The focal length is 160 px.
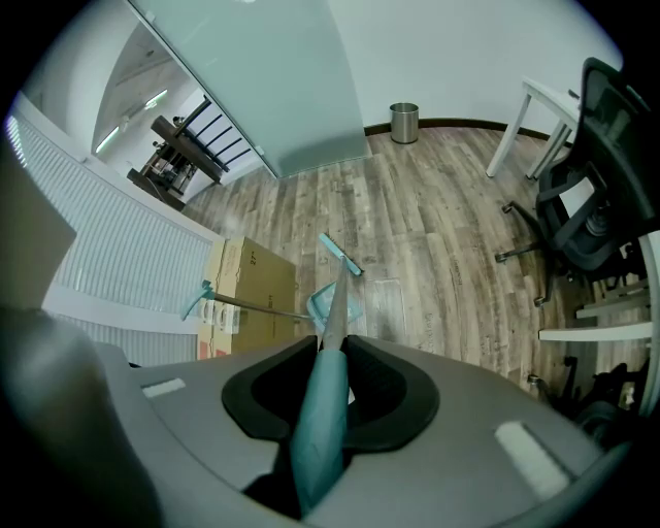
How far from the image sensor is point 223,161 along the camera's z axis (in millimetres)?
1576

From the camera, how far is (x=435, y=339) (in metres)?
0.65

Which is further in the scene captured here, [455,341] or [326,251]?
[326,251]

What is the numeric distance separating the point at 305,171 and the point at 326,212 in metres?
0.57

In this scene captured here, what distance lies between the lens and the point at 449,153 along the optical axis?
940 millimetres

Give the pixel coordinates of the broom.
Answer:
[339,254]

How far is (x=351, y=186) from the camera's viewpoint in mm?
1091

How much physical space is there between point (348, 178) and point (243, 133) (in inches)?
36.46

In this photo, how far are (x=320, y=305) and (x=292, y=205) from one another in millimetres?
827

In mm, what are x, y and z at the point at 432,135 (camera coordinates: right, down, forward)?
(904, -1146, 1043)

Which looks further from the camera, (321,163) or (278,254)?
(321,163)

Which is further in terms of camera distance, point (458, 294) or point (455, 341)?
point (458, 294)

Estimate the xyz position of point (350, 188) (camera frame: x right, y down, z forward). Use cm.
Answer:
(12.2, -54.0, 108.7)

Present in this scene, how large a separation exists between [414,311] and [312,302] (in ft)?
1.77

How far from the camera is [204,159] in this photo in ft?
4.76

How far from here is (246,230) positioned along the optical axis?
1.29 metres

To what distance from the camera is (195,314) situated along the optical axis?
55.6cm

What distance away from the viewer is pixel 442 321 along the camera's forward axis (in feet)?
2.17
